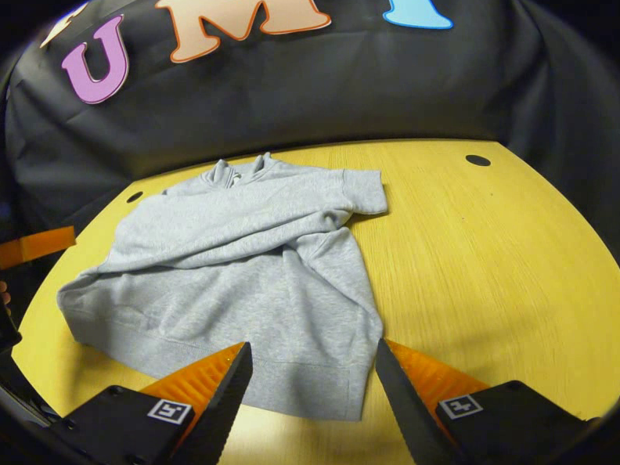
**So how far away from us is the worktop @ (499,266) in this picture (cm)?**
21.6 centimetres

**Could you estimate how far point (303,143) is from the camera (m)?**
0.549 metres

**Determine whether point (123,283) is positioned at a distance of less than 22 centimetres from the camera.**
No

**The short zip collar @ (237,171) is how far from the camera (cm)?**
50.6 centimetres

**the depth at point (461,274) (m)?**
0.222 metres

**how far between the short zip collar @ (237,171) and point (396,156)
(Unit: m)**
0.328 metres

